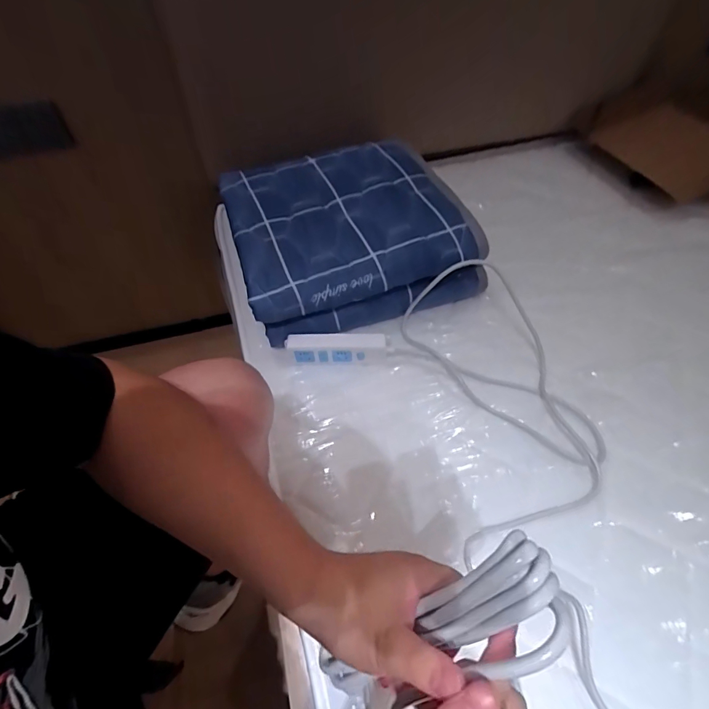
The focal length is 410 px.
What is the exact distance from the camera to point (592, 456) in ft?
1.994

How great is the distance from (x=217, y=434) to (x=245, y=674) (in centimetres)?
85.3

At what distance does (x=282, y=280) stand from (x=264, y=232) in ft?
0.382

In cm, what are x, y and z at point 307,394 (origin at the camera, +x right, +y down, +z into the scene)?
(-8.0, 6.7, 68.7)

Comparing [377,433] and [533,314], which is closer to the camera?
[377,433]

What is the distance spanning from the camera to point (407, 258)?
26.83 inches

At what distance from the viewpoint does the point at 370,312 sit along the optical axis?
2.419 ft

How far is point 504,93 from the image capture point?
0.922 m

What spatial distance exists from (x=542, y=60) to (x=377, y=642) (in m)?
1.111

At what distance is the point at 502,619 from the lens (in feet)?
0.732

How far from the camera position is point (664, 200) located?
3.080 ft

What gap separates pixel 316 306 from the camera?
0.672m

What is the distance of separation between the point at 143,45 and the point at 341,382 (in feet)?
1.635

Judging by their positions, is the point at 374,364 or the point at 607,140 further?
the point at 607,140

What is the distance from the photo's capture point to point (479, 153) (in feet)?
3.411

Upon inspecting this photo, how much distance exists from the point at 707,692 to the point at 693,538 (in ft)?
0.549

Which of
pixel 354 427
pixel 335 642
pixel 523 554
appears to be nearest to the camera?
pixel 523 554

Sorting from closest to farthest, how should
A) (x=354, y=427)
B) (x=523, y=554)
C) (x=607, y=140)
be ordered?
(x=523, y=554), (x=354, y=427), (x=607, y=140)

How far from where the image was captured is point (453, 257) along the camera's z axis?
2.244 feet

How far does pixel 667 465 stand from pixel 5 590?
749 mm

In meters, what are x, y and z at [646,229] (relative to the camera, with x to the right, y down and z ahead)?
(0.638, -0.274, 0.887)

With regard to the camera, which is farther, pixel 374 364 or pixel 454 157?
pixel 454 157

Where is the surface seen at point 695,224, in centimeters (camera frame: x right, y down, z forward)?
(73.5, -28.0, 87.6)
